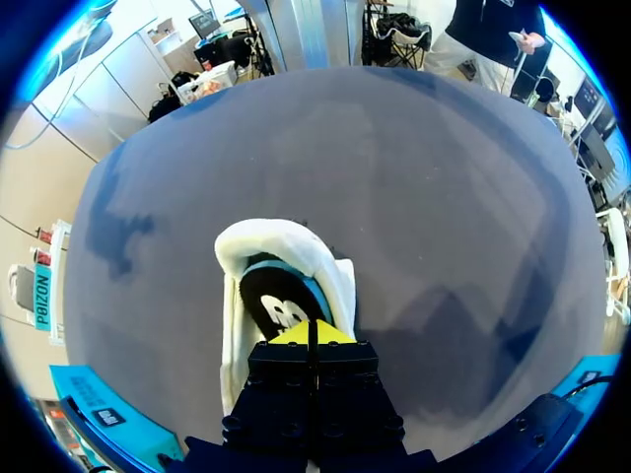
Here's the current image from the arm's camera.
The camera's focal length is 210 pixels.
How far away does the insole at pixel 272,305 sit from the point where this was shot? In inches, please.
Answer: 4.3 inches
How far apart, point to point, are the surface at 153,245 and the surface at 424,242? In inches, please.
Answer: 13.8 inches
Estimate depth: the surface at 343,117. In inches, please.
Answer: 10.0 inches
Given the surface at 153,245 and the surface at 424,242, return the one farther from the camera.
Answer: The surface at 153,245
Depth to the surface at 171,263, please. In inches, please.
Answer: 8.9 inches
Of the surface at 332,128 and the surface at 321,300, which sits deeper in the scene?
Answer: The surface at 332,128
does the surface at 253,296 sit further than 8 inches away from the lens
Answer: Nope
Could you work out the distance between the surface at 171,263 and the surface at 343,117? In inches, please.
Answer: 12.1 inches
